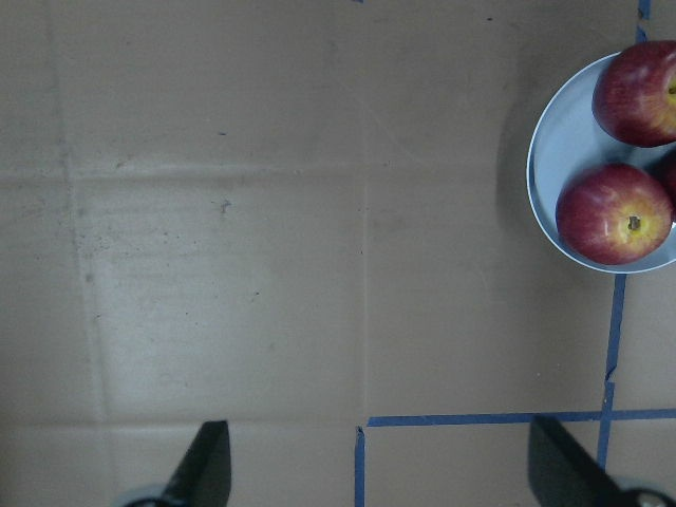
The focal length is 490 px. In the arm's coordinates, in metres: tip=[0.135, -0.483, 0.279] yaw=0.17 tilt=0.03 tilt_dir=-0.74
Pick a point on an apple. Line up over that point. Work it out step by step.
Apple: pixel (616, 210)
Where the gripper would land: (350, 278)
Offset right in the image ≈ 0.197 m
Offset up in the image ≈ 0.060 m
Image right, in the arm's axes = (cos(yaw), sin(yaw)) = (cos(0.17), sin(0.17)) = (0.986, 0.169)
Image up, in the arm's axes = (-sin(yaw), cos(yaw)) = (-0.169, 0.986)
Move = offset right * image right + offset up * image up = 0.197 * (0.986, 0.169) + 0.060 * (-0.169, 0.986) = (0.184, 0.092) m
New position = tip + move = (0.135, -0.483) + (0.184, 0.092) = (0.319, -0.391) m
Length of the move = sqrt(0.184^2 + 0.092^2) = 0.206 m
Lined up to begin with (within 0.02 m)? 0.206 >= 0.02, so no
